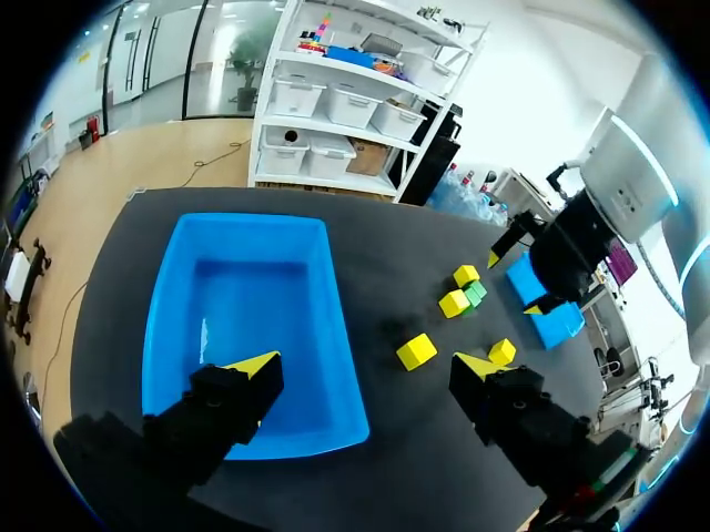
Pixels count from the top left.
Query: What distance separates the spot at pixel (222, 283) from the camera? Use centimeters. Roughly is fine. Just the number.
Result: 24
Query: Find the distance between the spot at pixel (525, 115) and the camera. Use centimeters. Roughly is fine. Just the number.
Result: 174
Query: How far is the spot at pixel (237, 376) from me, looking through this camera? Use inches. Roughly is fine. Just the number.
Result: 3
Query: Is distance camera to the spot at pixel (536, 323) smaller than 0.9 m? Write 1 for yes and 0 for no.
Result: 1
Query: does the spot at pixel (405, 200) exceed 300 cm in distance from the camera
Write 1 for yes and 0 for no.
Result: 0
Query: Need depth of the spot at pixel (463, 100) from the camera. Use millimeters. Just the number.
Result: 1600
